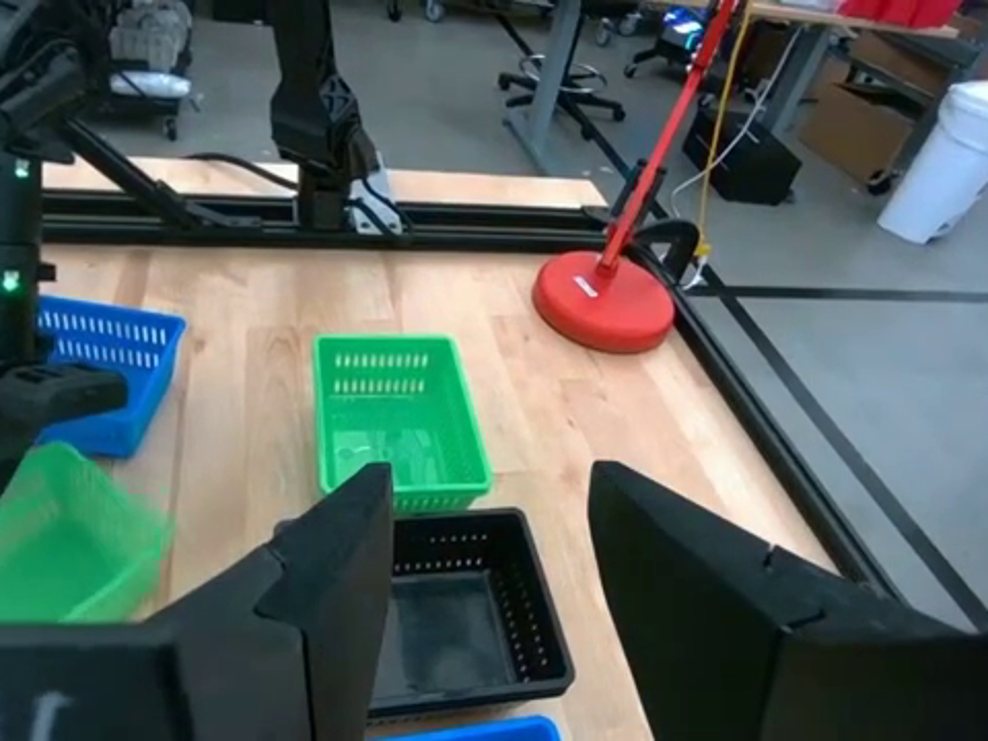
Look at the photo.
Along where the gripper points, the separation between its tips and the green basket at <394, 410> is 40.4 centimetres.
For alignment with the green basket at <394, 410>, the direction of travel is left.
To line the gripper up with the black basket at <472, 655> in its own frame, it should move 1.6 centimetres right and 24.9 centimetres down.
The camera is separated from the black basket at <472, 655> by 40.6 centimetres.
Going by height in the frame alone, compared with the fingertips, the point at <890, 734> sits lower.
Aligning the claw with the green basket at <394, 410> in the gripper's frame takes 3.9 centimetres left and 16.5 centimetres down.
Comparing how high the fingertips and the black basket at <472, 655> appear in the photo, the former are higher.
